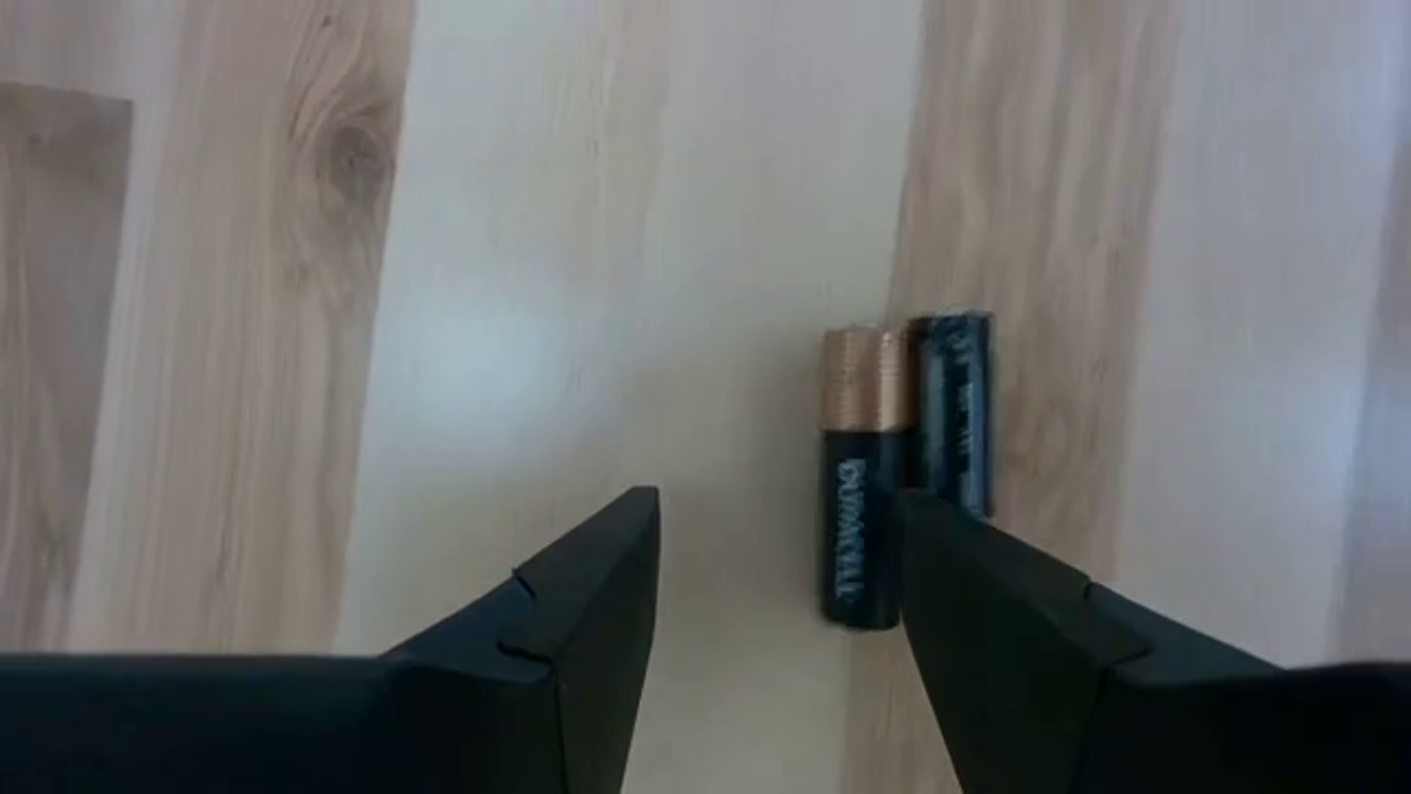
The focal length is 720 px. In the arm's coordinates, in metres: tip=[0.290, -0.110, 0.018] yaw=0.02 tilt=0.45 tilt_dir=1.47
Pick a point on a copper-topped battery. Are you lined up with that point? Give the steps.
Copper-topped battery: pixel (860, 506)
Going straight down, the gripper lands at: (769, 523)
Error right in the picture ~ 0.013 m
Error up in the picture ~ 0.003 m
Picture right, in the arm's axes = (cos(yaw), sin(yaw)) = (cos(0.02), sin(0.02)) = (1.000, 0.020)
Picture up, in the arm's axes = (-sin(yaw), cos(yaw)) = (-0.020, 1.000)
Move = error right * picture right + error up * picture up = 0.013 * (1.000, 0.020) + 0.003 * (-0.020, 1.000) = (0.013, 0.003) m
Goal = tip + move = (0.290, -0.110) + (0.013, 0.003) = (0.303, -0.107) m
Length of the move = sqrt(0.013**2 + 0.003**2) = 0.013 m
Lined up (within 0.02 m)? 0.013 < 0.02, so yes
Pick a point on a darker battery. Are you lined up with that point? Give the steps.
Darker battery: pixel (953, 415)
Going straight down, the gripper lands at: (769, 523)
Error right in the picture ~ 0.027 m
Error up in the picture ~ 0.017 m
Picture right, in the arm's axes = (cos(yaw), sin(yaw)) = (cos(0.02), sin(0.02)) = (1.000, 0.020)
Picture up, in the arm's axes = (-sin(yaw), cos(yaw)) = (-0.020, 1.000)
Move = error right * picture right + error up * picture up = 0.027 * (1.000, 0.020) + 0.017 * (-0.020, 1.000) = (0.027, 0.018) m
Goal = tip + move = (0.290, -0.110) + (0.027, 0.018) = (0.317, -0.092) m
Length of the move = sqrt(0.027**2 + 0.018**2) = 0.032 m
Lined up (within 0.02 m)? 0.032 >= 0.02, so no
